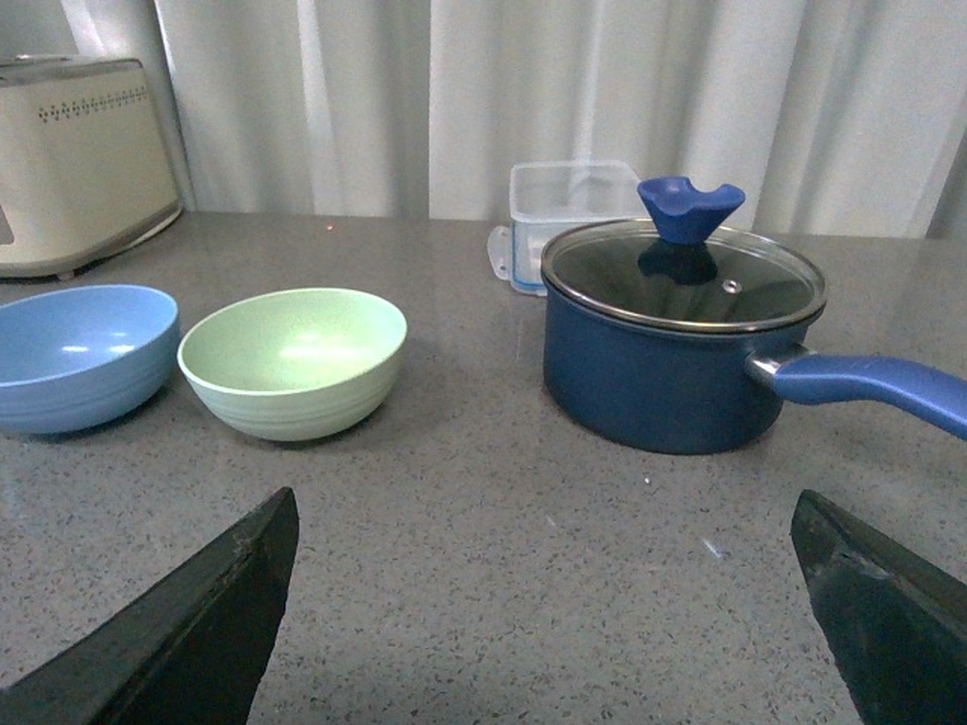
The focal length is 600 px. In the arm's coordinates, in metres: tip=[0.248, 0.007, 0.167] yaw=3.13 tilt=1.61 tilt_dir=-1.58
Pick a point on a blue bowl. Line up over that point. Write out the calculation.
Blue bowl: at (85, 351)
Spot straight below the gripper: below the image
Gap right in the image ≈ -0.291 m
Gap up in the image ≈ 0.295 m
Image right, in the arm's axes = (cos(yaw), sin(yaw)) = (cos(3.13), sin(3.13)) = (-1.000, 0.012)
Image up, in the arm's axes = (-sin(yaw), cos(yaw)) = (-0.012, -1.000)
Move = gap right · image right + gap up · image up = -0.291 · (-1.000, 0.012) + 0.295 · (-0.012, -1.000) = (0.287, -0.298) m
Goal = tip + move = (0.248, 0.007) + (0.287, -0.298) = (0.535, -0.291) m
Distance to move = √(0.287² + (-0.298)²) = 0.414 m
Lined up already (within 0.02 m)? 0.414 ≥ 0.02, so no
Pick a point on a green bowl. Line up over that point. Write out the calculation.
Green bowl: at (293, 363)
Spot straight below the gripper: below the image
Gap right in the image ≈ -0.145 m
Gap up in the image ≈ 0.292 m
Image right, in the arm's axes = (cos(yaw), sin(yaw)) = (cos(3.13), sin(3.13)) = (-1.000, 0.012)
Image up, in the arm's axes = (-sin(yaw), cos(yaw)) = (-0.012, -1.000)
Move = gap right · image right + gap up · image up = -0.145 · (-1.000, 0.012) + 0.292 · (-0.012, -1.000) = (0.141, -0.294) m
Goal = tip + move = (0.248, 0.007) + (0.141, -0.294) = (0.389, -0.287) m
Distance to move = √(0.141² + (-0.294)²) = 0.326 m
Lined up already (within 0.02 m)? 0.326 ≥ 0.02, so no
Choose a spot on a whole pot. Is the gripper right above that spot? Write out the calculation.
Whole pot: at (719, 351)
Spot straight below the gripper: below the image
Gap right in the image ≈ 0.110 m
Gap up in the image ≈ 0.198 m
Image right, in the arm's axes = (cos(yaw), sin(yaw)) = (cos(3.13), sin(3.13)) = (-1.000, 0.012)
Image up, in the arm's axes = (-sin(yaw), cos(yaw)) = (-0.012, -1.000)
Move = gap right · image right + gap up · image up = 0.110 · (-1.000, 0.012) + 0.198 · (-0.012, -1.000) = (-0.112, -0.197) m
Goal = tip + move = (0.248, 0.007) + (-0.112, -0.197) = (0.136, -0.190) m
Distance to move = √((-0.112)² + (-0.197)²) = 0.227 m
Lined up (within 0.02 m)? 0.227 ≥ 0.02, so no
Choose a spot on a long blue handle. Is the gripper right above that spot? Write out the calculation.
Long blue handle: at (917, 388)
Spot straight below the gripper: below the image
Gap right in the image ≈ 0.167 m
Gap up in the image ≈ 0.136 m
Image right, in the arm's axes = (cos(yaw), sin(yaw)) = (cos(3.13), sin(3.13)) = (-1.000, 0.012)
Image up, in the arm's axes = (-sin(yaw), cos(yaw)) = (-0.012, -1.000)
Move = gap right · image right + gap up · image up = 0.167 · (-1.000, 0.012) + 0.136 · (-0.012, -1.000) = (-0.169, -0.134) m
Goal = tip + move = (0.248, 0.007) + (-0.169, -0.134) = (0.079, -0.127) m
Distance to move = √((-0.169)² + (-0.134)²) = 0.216 m
Lined up (within 0.02 m)? 0.216 ≥ 0.02, so no
